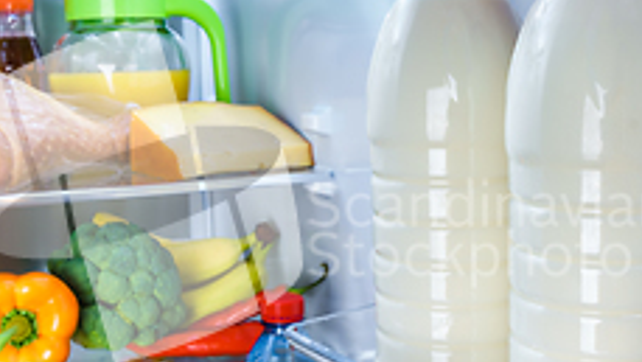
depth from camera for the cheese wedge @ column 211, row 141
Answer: around 30.2 inches
